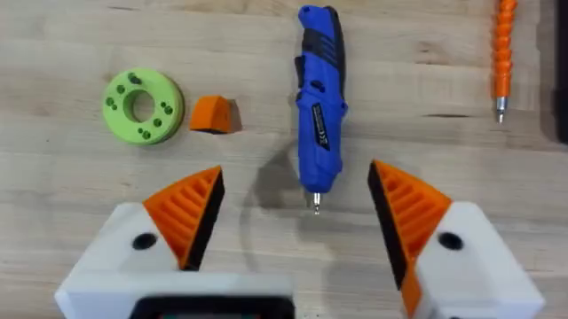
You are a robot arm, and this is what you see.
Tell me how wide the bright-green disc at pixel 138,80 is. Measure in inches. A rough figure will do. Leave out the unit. 4
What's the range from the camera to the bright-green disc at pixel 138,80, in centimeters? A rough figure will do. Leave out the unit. 37
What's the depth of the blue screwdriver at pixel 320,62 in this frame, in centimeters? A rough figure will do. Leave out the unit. 35
